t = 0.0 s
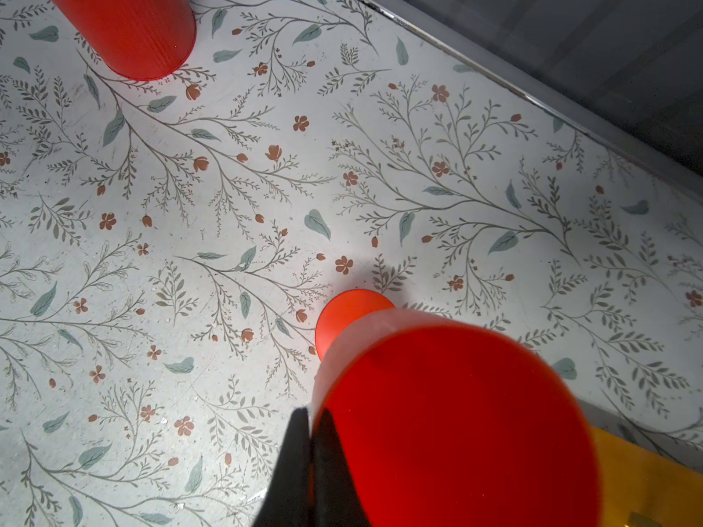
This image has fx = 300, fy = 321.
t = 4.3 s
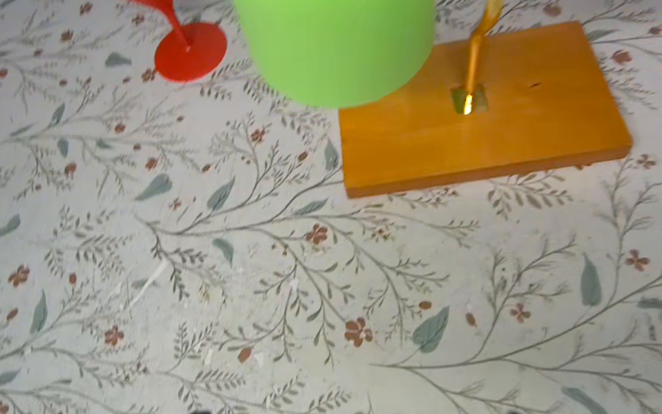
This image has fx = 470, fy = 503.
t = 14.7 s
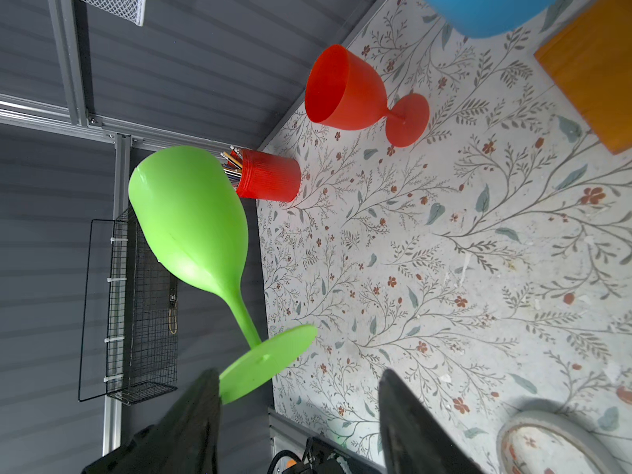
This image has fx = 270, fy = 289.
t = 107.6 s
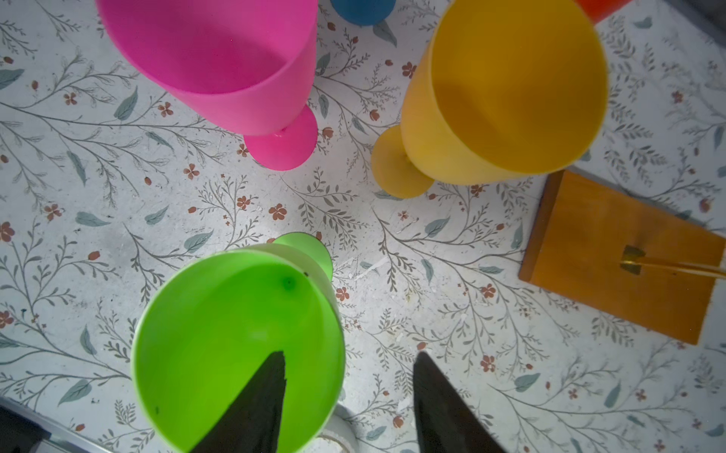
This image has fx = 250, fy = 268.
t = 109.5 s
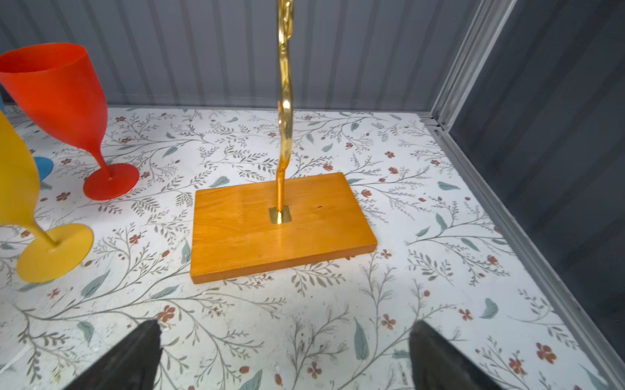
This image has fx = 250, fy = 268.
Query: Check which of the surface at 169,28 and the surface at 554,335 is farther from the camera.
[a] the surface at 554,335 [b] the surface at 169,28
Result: [b]
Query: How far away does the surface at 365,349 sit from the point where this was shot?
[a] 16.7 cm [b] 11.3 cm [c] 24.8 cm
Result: [c]
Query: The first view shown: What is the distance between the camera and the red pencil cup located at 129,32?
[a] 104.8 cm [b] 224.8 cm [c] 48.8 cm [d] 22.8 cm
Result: [d]
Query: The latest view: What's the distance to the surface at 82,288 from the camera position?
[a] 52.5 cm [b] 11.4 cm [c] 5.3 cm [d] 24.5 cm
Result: [d]
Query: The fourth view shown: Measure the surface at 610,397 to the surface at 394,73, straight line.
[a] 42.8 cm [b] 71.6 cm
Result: [a]
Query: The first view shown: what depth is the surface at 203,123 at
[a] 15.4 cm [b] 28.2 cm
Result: [b]
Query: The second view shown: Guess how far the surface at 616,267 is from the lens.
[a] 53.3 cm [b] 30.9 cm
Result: [b]
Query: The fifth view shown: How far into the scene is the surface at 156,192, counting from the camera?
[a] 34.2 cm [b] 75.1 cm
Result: [a]
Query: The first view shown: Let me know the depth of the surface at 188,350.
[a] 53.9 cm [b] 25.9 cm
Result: [b]
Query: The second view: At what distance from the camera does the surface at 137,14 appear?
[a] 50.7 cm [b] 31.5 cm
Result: [a]
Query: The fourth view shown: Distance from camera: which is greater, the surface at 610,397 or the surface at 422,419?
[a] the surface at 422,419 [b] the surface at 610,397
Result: [b]
